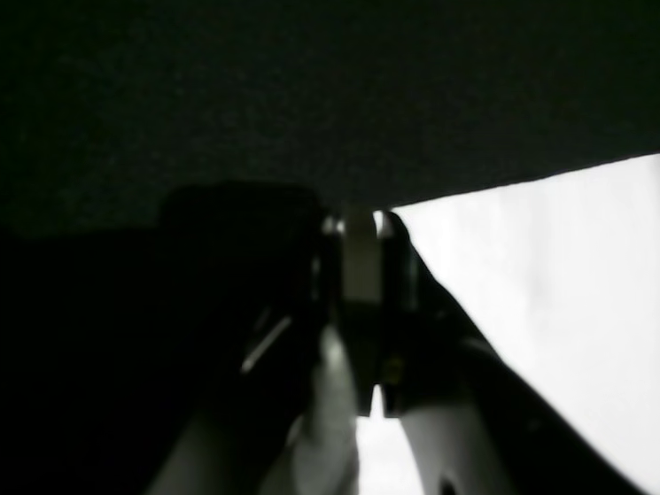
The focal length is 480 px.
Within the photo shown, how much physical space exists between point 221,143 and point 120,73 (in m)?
0.024

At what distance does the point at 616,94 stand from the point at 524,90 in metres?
0.047

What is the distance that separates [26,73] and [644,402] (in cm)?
21.8

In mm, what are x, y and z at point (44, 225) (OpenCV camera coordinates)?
(-55, -4, 97)

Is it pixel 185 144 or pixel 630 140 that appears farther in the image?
pixel 630 140

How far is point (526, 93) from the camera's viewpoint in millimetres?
155

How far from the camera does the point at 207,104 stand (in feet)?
0.361

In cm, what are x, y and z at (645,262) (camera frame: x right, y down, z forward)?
(12.1, 0.6, 17.8)

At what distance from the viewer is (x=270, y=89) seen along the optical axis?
11.6 centimetres

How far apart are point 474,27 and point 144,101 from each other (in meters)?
0.097

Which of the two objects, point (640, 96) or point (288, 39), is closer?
point (288, 39)

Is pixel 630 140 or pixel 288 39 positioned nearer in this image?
pixel 288 39

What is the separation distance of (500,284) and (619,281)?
0.190 ft

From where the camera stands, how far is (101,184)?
101 mm

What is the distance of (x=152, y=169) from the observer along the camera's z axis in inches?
4.14

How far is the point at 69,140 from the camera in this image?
98mm

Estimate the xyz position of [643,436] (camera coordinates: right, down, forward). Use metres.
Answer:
(0.122, 0.074, 0.176)

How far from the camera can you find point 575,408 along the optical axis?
0.527 feet

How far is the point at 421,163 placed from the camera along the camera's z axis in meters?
0.136

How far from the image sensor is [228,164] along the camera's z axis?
0.112m

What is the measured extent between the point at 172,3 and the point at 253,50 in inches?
0.74
